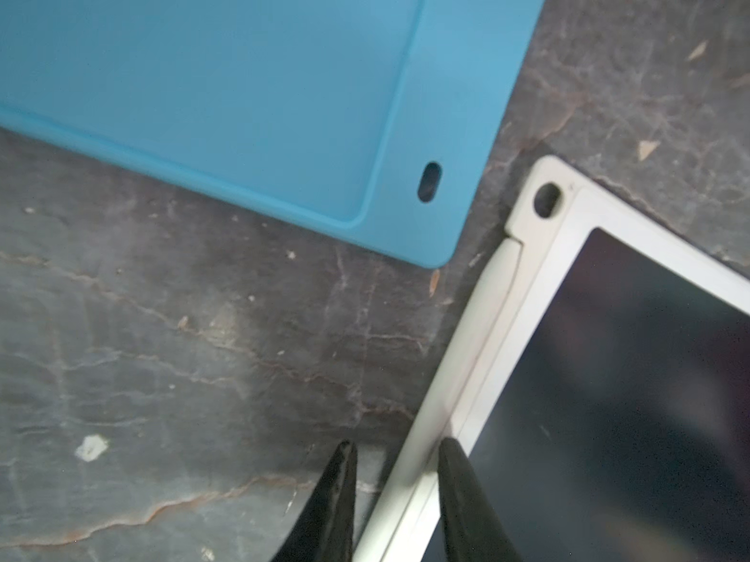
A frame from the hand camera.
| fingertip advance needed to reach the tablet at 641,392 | 0.010 m |
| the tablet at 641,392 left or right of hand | right |
